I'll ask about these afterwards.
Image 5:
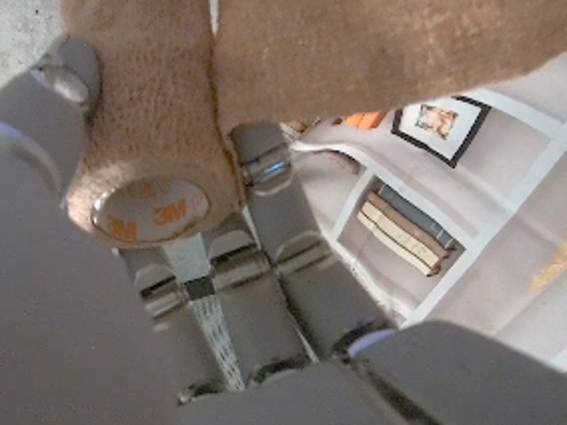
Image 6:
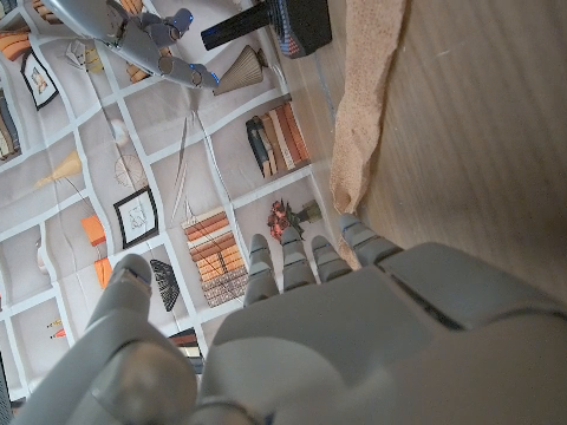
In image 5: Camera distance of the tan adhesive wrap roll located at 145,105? It's about 11.5 cm away.
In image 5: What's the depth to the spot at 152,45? About 12.3 cm.
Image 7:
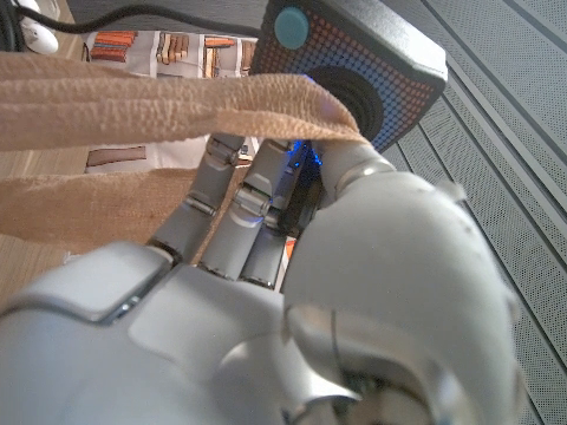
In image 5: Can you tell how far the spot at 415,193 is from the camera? Looks like 80.5 cm.
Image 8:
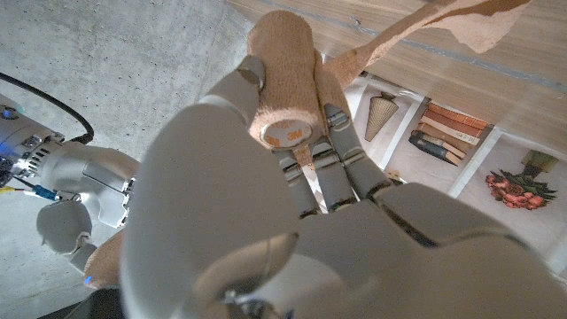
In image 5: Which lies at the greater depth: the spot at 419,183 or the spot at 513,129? I'd go with the spot at 419,183.
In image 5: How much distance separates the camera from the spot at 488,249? It's about 73.5 cm away.
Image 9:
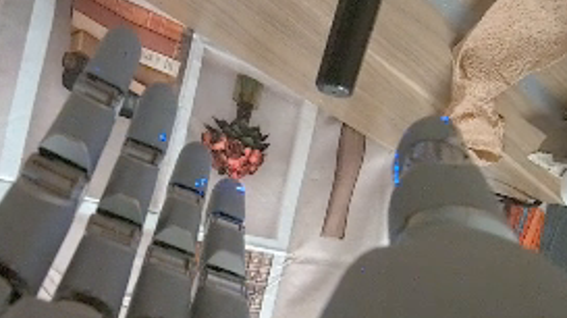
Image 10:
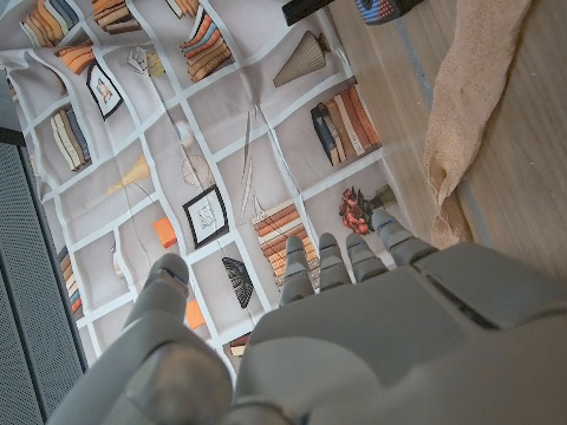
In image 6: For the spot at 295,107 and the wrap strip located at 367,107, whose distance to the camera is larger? My answer is the spot at 295,107.
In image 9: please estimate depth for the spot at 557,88 42.1 cm.
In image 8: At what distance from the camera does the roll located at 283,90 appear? It's roughly 11.0 cm from the lens.
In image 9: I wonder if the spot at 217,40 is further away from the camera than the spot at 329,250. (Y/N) N
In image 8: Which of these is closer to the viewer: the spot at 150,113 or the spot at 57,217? Looks like the spot at 57,217.
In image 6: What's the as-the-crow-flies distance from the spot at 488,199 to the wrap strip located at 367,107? roughly 9.6 cm
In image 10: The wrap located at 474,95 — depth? Roughly 18.8 cm from the viewpoint.
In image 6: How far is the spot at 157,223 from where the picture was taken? The depth is 57.0 cm.
